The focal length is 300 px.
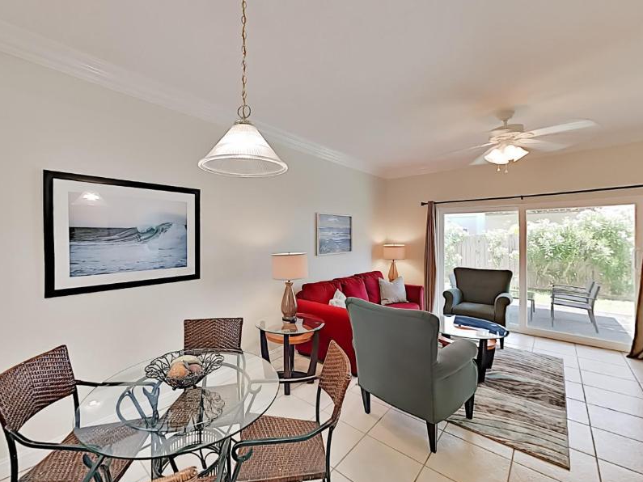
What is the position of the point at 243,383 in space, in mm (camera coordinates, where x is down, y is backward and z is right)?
(814, -1707, -458)

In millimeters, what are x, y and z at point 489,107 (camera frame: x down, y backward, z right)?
(-1262, -3011, 1549)

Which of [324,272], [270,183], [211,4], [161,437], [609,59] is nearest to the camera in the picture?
[161,437]

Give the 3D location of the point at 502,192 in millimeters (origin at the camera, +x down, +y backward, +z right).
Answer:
(-728, -4847, 2669)

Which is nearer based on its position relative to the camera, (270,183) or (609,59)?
(609,59)

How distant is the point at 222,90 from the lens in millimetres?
2485

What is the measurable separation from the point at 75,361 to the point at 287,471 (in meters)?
1.66

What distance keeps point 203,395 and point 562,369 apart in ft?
12.7

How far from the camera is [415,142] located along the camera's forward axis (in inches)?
161

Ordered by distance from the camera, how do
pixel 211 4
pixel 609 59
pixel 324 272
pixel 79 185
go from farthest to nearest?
pixel 324 272, pixel 609 59, pixel 79 185, pixel 211 4

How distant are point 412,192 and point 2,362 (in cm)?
554

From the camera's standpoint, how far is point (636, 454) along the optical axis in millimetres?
2253

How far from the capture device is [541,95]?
2.80 metres

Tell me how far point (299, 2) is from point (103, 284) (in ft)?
7.20

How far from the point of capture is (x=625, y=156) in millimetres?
4093

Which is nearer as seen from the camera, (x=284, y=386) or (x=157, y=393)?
(x=157, y=393)

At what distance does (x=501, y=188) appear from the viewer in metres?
4.86

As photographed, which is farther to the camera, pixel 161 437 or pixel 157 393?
pixel 157 393

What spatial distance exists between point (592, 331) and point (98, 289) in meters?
5.81

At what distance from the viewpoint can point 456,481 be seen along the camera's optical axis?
6.31 feet

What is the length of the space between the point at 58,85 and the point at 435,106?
3021mm

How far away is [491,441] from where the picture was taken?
2320 millimetres

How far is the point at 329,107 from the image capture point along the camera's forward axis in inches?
114
